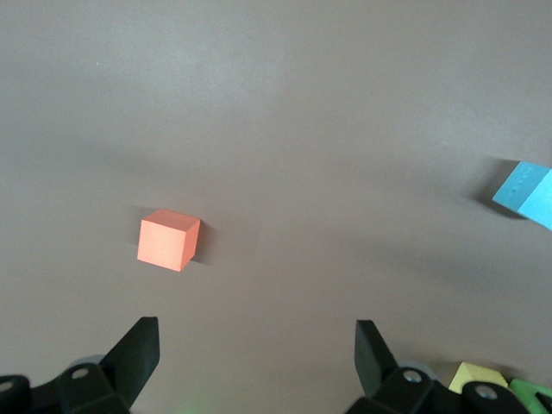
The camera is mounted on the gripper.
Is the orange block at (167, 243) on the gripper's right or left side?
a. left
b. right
a. left
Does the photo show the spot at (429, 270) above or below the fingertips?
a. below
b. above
b. above
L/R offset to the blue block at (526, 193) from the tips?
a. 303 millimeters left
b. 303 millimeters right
b. 303 millimeters right
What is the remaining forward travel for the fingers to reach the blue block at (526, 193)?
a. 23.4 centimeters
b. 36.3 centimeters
a. 23.4 centimeters
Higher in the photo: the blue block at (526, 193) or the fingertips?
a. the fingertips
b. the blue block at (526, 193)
b. the blue block at (526, 193)
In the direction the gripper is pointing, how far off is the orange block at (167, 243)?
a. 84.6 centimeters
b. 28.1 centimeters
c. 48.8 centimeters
b. 28.1 centimeters
